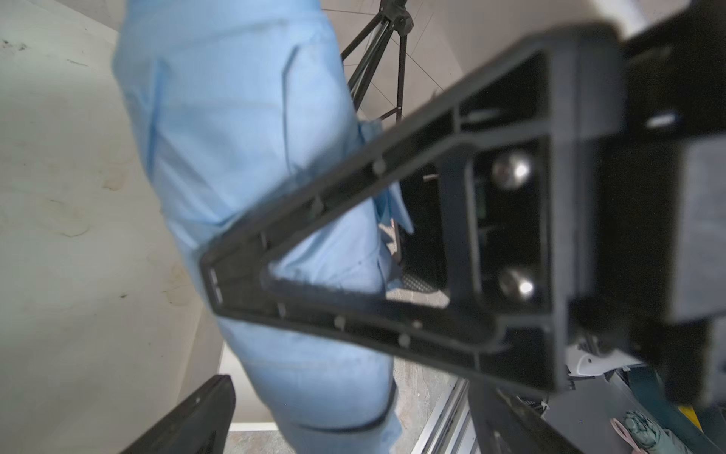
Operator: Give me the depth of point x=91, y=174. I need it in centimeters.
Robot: 16.7cm
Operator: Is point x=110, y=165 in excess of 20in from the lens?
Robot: no
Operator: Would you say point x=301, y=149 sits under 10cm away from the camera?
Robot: yes
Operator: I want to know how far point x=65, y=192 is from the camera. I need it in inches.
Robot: 6.2in
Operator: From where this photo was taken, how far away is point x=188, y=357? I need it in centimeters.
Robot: 14.5cm
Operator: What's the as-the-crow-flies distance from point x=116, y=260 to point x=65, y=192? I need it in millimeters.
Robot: 54mm
